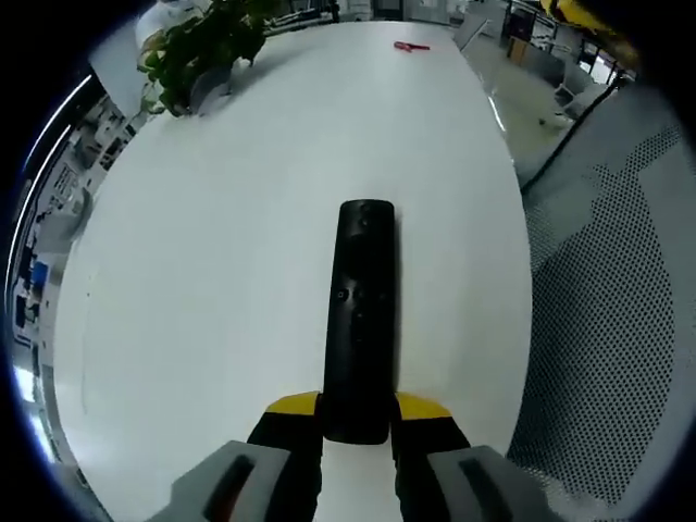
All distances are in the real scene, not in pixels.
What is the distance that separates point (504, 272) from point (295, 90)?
365 mm

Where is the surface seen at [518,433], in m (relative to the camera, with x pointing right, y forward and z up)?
(0.106, 0.100, -0.103)

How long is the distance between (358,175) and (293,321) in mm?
124

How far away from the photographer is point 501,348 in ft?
0.397

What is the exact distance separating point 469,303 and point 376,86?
305mm

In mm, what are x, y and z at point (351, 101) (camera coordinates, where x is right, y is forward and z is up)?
(-10, 222, 220)

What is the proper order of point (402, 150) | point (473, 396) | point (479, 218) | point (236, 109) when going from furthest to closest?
point (236, 109), point (402, 150), point (479, 218), point (473, 396)

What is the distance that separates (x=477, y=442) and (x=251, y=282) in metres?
0.189

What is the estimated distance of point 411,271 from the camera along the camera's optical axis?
0.474 feet

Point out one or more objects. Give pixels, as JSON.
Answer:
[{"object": "potted plant", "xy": [202, 49]}]

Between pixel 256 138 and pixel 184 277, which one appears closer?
pixel 184 277

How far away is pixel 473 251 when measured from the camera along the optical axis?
144mm

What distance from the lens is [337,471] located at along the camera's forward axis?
0.348 ft

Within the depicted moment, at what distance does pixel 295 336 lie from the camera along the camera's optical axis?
0.138 m

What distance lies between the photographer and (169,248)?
174 mm

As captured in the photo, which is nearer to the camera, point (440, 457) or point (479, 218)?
point (440, 457)

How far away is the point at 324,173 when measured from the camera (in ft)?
0.589

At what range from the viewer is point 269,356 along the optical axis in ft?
0.442
